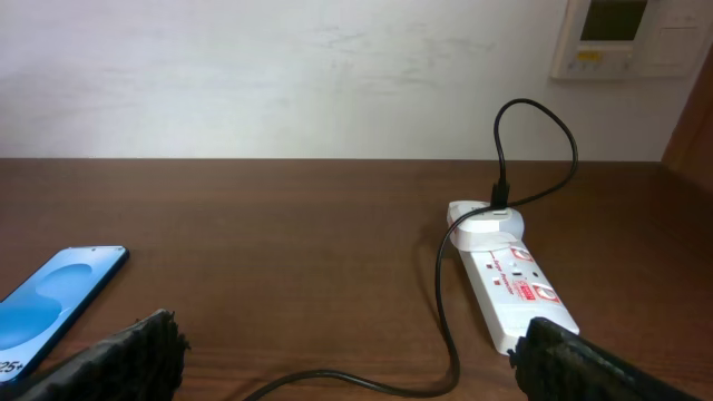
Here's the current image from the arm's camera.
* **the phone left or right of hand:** left
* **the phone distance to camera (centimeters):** 31.4
